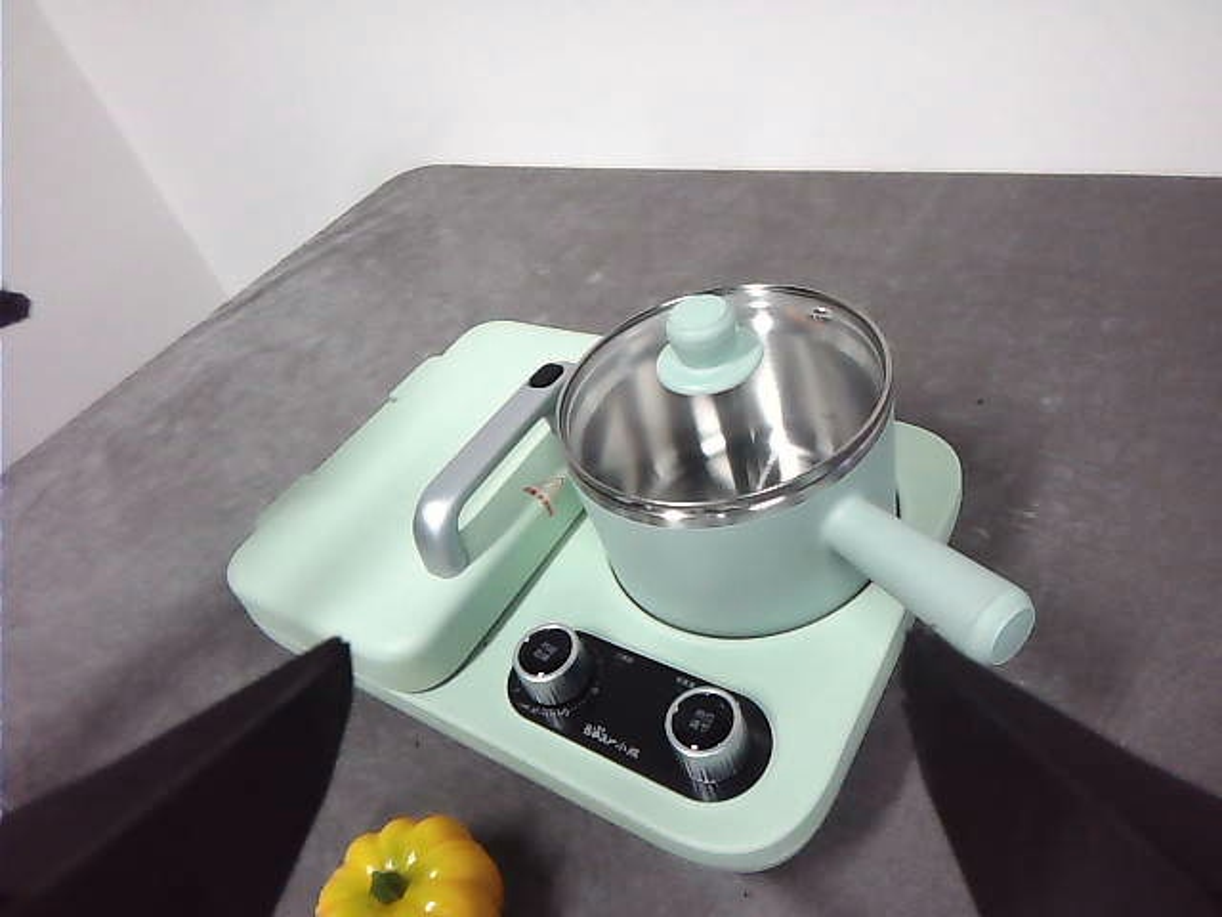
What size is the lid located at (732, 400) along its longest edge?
close to 152 mm
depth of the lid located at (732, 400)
The camera is 389 mm from the lid located at (732, 400).
